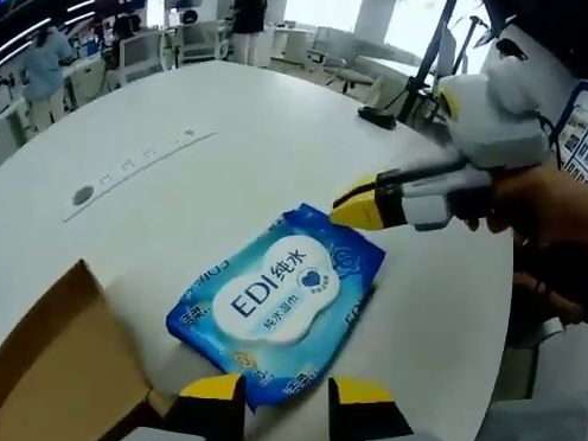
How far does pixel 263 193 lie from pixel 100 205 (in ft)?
0.77

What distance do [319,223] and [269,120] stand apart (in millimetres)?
316

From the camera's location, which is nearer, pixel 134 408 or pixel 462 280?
pixel 134 408

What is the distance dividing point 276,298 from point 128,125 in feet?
1.66

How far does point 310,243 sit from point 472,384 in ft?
0.81

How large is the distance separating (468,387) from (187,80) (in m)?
0.94

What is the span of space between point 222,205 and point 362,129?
0.37m

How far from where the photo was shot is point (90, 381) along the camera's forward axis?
0.416 ft

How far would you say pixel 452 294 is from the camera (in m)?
0.26

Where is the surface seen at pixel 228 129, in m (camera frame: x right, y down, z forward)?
(-0.117, -0.169, 0.425)

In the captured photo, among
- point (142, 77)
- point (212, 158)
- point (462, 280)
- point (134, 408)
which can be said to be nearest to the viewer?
point (134, 408)

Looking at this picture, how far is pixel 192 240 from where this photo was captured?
0.26 metres

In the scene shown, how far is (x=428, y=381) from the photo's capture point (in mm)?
184

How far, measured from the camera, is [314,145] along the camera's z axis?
42.4 cm

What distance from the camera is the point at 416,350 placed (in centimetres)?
20.6

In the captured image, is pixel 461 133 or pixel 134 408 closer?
pixel 134 408

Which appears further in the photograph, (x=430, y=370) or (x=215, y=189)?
(x=215, y=189)

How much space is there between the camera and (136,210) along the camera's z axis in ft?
0.89

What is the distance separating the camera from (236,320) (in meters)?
0.17

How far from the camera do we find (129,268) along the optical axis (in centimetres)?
21.9

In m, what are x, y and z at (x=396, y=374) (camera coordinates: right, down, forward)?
(0.099, 0.140, 0.188)

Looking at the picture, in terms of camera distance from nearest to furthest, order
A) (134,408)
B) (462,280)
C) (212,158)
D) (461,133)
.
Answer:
(134,408) → (461,133) → (462,280) → (212,158)

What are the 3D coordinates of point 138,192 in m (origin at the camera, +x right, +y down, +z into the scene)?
(-0.211, -0.046, 0.294)
